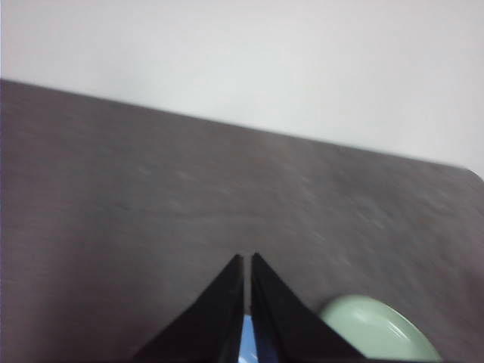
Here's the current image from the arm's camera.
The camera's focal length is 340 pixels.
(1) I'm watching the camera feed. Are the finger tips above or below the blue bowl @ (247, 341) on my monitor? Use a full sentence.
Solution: In the picture, the finger tips are above the blue bowl @ (247, 341).
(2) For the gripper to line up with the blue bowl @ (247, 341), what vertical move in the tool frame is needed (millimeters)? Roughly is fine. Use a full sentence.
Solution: Seen from the wrist camera, the blue bowl @ (247, 341) sits off the gripper axis vertically, at 252 millimetres down.
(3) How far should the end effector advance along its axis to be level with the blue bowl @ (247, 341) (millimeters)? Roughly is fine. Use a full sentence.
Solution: The gripper's remaining advance to be level with the blue bowl @ (247, 341) is 214 millimetres.
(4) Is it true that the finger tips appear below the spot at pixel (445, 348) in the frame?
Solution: No.
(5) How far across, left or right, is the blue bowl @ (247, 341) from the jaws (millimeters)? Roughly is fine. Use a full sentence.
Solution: The lateral offset of the blue bowl @ (247, 341) from the gripper fingertips is 1 millimetre to the left.
